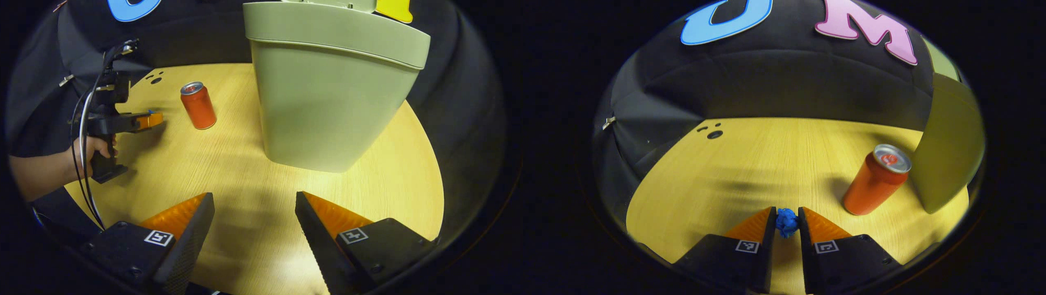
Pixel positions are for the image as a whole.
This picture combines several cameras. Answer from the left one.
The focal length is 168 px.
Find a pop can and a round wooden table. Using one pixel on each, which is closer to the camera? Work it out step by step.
Pop can: pixel (198, 104), depth ≈ 34.5 cm
Round wooden table: pixel (242, 178), depth ≈ 28.7 cm
Comparison: 28.7 < 34.5
Answer: round wooden table
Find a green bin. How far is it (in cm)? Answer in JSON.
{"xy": [331, 89], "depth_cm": 14.7}
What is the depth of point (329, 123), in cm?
18.1
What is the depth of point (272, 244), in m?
0.193
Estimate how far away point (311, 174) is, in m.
0.272
